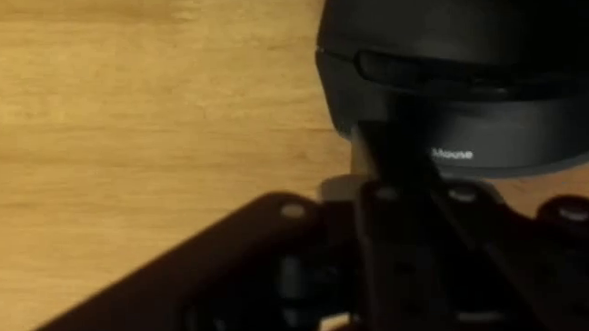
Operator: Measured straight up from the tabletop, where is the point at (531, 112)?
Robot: 36 millimetres
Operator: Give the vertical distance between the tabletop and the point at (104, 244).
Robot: 0 millimetres
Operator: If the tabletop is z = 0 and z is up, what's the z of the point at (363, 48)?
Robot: 24 millimetres
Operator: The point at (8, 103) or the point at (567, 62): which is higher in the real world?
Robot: The point at (567, 62)
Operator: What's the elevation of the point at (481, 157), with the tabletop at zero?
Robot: 35 millimetres
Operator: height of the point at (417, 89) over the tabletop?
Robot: 31 millimetres
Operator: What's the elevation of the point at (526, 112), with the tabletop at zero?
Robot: 36 millimetres
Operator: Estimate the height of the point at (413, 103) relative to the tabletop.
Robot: 32 millimetres
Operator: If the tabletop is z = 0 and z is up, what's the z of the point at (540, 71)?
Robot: 35 millimetres
